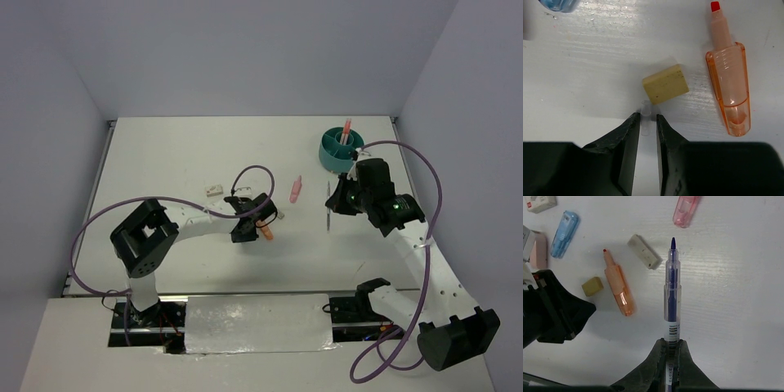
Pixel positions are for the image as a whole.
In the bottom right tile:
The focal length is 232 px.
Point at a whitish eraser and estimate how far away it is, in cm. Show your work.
Location: (644, 251)
Edges: (631, 237), (658, 267)
Size in the image = sqrt((658 - 631)**2 + (267 - 237)**2) = 40 px
Actual size ~ 6.0 cm
Distance from the camera = focal length * actual size / size in the image = 232 * 6.0 / 40 = 34.8 cm
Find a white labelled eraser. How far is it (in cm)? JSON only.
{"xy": [540, 198], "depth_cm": 38.9}
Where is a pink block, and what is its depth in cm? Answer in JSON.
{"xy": [539, 252], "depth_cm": 40.8}
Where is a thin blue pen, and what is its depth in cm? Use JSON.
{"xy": [672, 293], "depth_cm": 12.1}
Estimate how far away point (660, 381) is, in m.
0.083
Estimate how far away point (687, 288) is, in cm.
33.5
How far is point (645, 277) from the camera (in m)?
0.356
